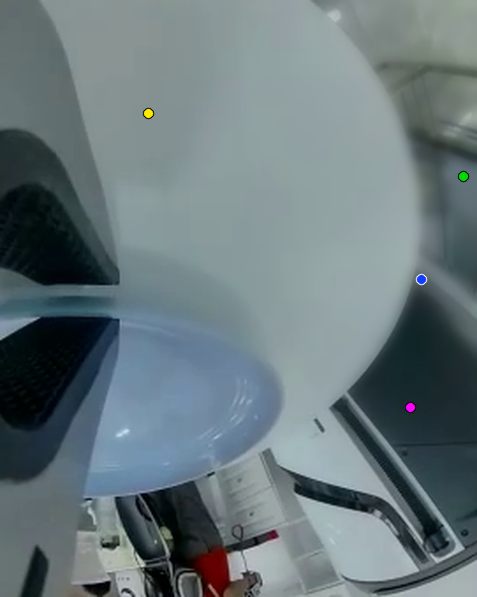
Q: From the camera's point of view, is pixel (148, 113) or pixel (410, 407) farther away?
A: Pixel (410, 407)
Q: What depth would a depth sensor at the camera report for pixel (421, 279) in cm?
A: About 103cm
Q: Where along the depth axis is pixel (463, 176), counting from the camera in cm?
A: About 53cm
